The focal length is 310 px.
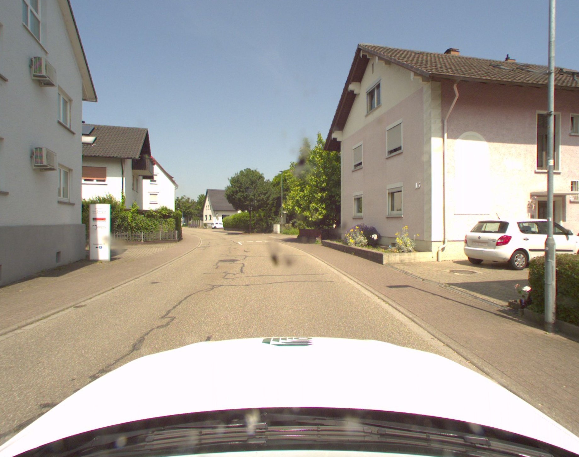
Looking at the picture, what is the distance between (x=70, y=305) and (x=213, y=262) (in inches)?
261

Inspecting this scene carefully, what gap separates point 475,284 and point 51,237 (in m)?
12.3

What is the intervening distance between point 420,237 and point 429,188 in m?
1.84

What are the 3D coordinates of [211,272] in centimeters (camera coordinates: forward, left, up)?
(990, 253, -140)

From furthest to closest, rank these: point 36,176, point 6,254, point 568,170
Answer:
point 568,170, point 36,176, point 6,254

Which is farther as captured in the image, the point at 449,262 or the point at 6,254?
the point at 449,262

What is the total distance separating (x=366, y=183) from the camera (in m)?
15.9

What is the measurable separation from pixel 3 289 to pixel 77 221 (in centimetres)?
613

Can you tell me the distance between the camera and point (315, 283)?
774 centimetres

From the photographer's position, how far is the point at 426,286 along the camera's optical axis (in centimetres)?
704

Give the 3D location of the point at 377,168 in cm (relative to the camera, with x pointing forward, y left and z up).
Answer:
(1477, -422, 288)

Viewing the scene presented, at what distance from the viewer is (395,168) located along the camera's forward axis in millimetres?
13249

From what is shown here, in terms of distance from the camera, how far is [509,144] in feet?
38.2

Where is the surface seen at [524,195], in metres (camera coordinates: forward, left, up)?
(11.87, -8.98, 1.26)

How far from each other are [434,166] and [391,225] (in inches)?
132

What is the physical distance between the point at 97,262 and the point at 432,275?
12.0 m

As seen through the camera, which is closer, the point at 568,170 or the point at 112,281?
the point at 112,281

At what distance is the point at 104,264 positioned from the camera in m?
11.5

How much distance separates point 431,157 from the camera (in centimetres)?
1098

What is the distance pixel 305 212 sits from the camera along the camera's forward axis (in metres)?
20.6

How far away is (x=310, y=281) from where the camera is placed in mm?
8026

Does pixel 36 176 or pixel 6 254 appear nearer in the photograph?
pixel 6 254

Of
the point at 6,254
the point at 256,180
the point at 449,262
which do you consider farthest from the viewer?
the point at 256,180
